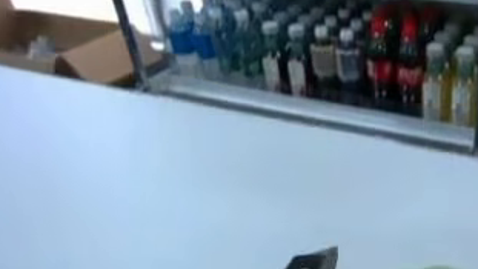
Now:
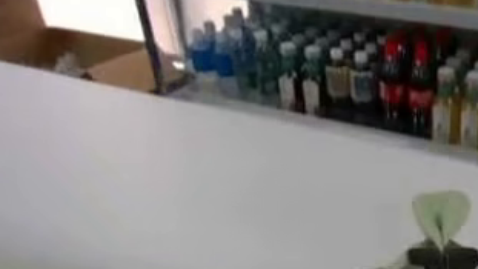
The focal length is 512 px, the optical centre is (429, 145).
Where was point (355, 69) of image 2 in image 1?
[341, 48]
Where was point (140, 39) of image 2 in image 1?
[114, 20]
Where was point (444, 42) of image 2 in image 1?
[432, 16]
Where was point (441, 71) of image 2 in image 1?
[430, 47]
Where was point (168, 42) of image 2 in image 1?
[144, 22]
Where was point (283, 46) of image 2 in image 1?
[265, 25]
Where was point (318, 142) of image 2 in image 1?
[308, 135]
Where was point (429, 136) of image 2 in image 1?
[420, 113]
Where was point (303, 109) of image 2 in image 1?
[289, 91]
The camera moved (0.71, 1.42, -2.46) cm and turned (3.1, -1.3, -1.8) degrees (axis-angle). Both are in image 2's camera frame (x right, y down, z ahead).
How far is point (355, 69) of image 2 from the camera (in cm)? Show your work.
In image 1: (341, 48)
Lens distortion: small
Corrected for the turn = (341, 48) rotated by (-3.1, 1.3, 1.8) degrees = (356, 74)
Parallax in y = 74 − 69 = 5 px, too small to triangulate
Estimated depth ≈ 123.2 cm
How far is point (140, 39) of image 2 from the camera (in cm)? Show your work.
In image 1: (114, 20)
Lens distortion: small
Corrected for the turn = (114, 20) rotated by (-3.1, 1.3, 1.8) degrees = (137, 41)
Parallax in x = 137 − 140 = -3 px, too small to triangulate
Estimated depth ≈ 232.0 cm
